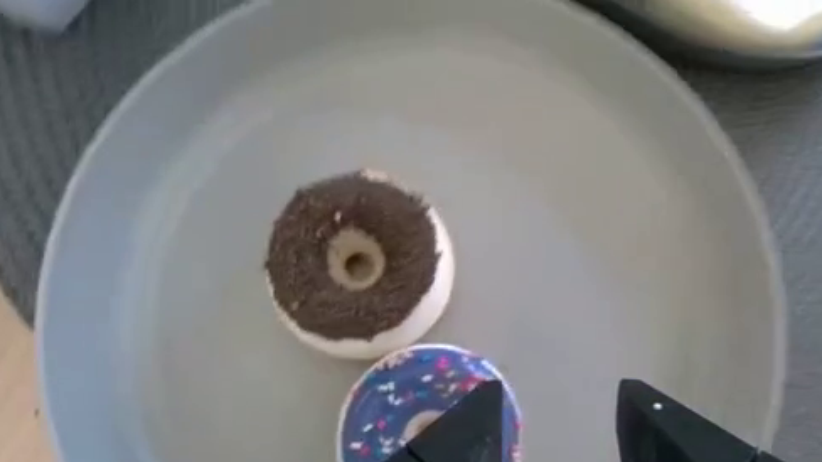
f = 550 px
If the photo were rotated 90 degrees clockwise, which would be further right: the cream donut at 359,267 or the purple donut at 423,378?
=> the cream donut
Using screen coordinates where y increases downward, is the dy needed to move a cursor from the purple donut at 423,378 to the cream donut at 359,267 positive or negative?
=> negative
